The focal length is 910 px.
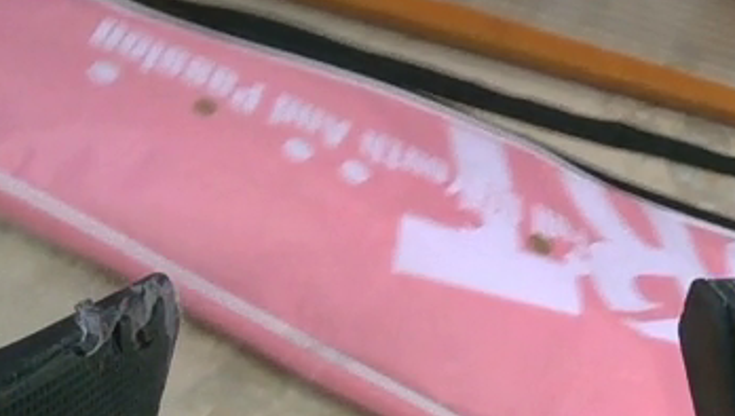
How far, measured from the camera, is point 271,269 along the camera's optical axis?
0.341 m

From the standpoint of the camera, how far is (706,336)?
14.2 centimetres

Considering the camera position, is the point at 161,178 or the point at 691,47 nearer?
the point at 161,178

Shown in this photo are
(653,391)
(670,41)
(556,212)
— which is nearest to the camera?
(653,391)

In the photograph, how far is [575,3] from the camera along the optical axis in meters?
0.539

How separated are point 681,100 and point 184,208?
0.306 m

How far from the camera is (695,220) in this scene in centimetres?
47.5

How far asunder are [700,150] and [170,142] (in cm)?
32.1

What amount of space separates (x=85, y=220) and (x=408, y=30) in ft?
0.660

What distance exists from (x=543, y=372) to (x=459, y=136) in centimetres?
11.9

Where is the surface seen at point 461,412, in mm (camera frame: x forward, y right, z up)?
(349, 37, -78)

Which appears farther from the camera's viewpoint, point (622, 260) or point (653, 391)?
point (622, 260)

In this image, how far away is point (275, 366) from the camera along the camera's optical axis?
0.362 metres

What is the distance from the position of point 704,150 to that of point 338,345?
29.1cm

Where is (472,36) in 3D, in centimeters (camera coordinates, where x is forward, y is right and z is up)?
(46.1, 5.5, 8.8)

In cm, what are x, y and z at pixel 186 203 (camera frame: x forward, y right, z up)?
(34.0, -6.3, 0.2)

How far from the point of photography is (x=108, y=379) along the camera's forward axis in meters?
0.134

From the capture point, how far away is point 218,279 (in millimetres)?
337

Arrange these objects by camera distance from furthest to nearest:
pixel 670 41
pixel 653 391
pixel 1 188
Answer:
1. pixel 670 41
2. pixel 653 391
3. pixel 1 188

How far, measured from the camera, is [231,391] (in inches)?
13.80

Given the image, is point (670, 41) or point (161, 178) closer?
point (161, 178)

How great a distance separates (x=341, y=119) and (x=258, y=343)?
10.1 centimetres

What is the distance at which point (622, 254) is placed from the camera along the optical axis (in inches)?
16.31
